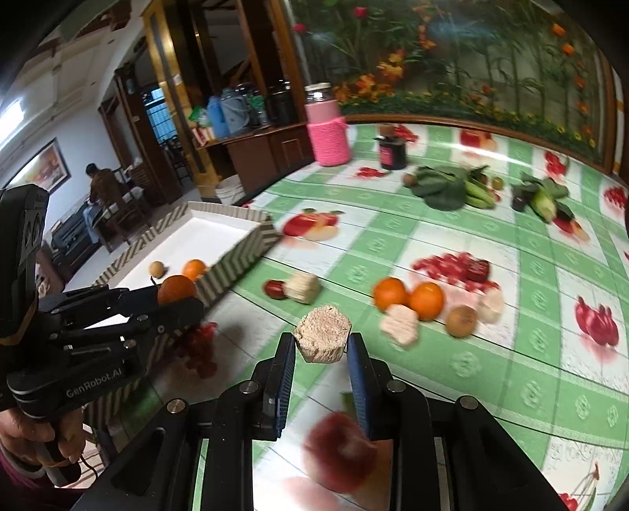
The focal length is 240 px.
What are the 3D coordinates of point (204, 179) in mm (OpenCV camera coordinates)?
(-1071, -961, 1998)

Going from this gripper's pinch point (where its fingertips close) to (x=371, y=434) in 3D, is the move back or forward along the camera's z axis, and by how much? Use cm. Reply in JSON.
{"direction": "back", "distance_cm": 6.4}

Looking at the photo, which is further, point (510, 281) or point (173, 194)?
point (173, 194)

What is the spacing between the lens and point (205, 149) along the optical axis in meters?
1.701

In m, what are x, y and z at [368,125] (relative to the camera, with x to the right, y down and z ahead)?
(0.135, -0.400, 0.526)

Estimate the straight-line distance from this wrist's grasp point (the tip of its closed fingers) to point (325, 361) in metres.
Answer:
0.013

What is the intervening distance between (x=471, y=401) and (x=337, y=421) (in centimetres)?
10.7

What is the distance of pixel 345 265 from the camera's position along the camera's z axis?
10.08 inches

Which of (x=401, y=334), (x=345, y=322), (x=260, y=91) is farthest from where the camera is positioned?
(x=260, y=91)

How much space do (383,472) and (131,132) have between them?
4.081 m

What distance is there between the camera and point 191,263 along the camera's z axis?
0.250 m

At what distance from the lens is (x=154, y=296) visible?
154 mm

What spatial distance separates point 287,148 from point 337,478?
5.155 ft

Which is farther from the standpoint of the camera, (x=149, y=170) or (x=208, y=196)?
(x=149, y=170)

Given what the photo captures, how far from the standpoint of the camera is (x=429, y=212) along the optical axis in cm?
29.8

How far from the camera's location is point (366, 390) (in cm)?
7.8

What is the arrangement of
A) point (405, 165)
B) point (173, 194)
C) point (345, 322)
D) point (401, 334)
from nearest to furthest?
1. point (345, 322)
2. point (401, 334)
3. point (405, 165)
4. point (173, 194)

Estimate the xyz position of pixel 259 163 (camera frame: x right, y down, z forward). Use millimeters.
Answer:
(-383, -776, 1461)

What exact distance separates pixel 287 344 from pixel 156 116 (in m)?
5.430

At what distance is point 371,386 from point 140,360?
10.6 centimetres

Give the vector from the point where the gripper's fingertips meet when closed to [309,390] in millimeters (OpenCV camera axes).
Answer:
(-6, 46, 38)

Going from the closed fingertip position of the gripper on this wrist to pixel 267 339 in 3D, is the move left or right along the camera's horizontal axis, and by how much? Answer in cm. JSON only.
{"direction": "left", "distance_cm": 4.5}

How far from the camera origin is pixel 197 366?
199 millimetres

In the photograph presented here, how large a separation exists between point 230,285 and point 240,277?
16 mm

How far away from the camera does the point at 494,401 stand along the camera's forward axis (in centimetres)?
12.5

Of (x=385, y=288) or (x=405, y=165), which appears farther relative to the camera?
(x=405, y=165)

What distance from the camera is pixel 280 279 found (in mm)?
263
